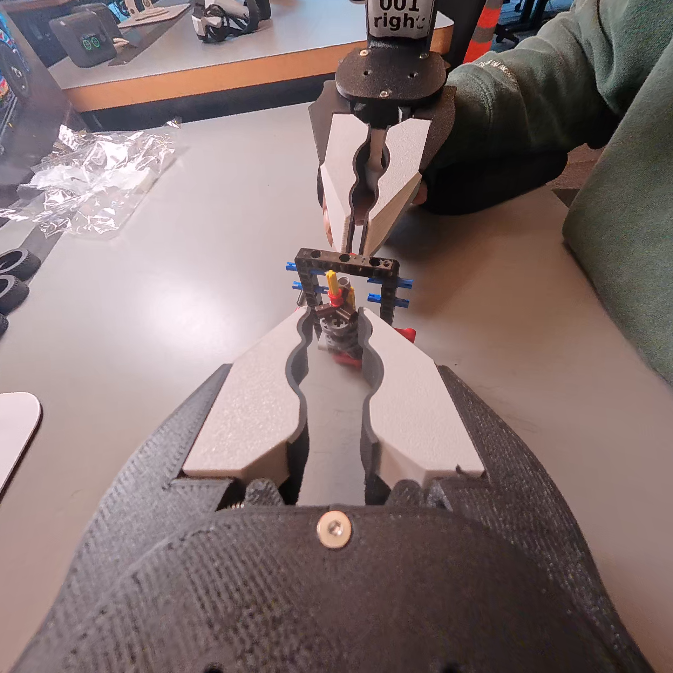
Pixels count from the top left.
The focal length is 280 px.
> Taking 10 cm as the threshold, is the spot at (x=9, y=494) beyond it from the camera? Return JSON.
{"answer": true}
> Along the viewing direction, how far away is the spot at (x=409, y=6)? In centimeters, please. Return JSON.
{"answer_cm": 17.1}
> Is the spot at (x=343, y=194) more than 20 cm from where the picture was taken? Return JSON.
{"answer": false}
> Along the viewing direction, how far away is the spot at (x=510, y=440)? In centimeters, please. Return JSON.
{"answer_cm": 7.1}
